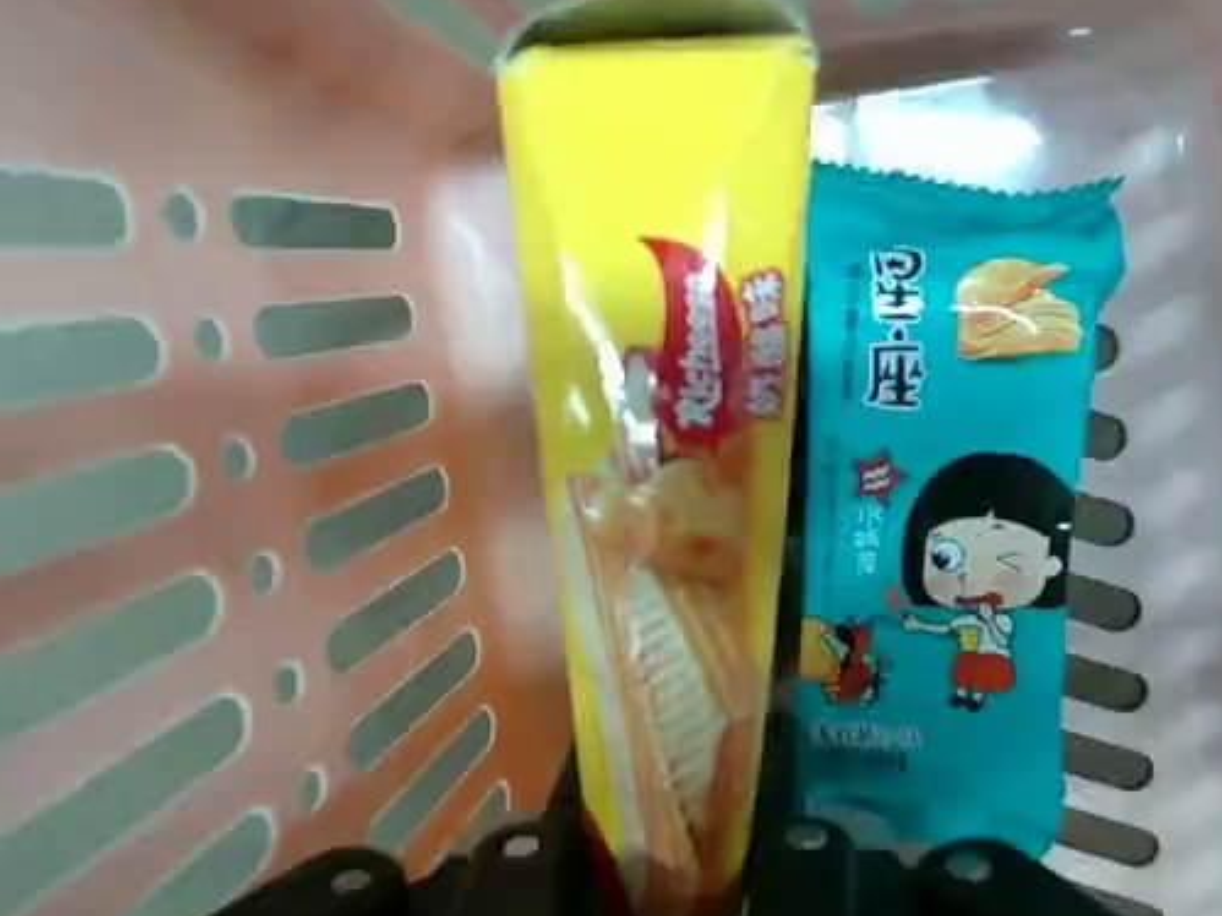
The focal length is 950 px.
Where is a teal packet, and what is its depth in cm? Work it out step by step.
Location: (956, 297)
Endpoints: (809, 502), (1071, 517)
Size in the image = sqrt((1071 - 809)^2 + (517 - 502)^2) = 262 px
True size: about 4.4 cm
Depth = focal length * true size / size in the image = 950 * 4.4 / 262 = 16.0 cm
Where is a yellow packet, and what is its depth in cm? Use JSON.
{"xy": [657, 99], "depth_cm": 9.7}
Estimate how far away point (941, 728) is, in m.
0.166
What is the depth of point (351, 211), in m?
0.166
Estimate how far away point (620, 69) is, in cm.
9.7
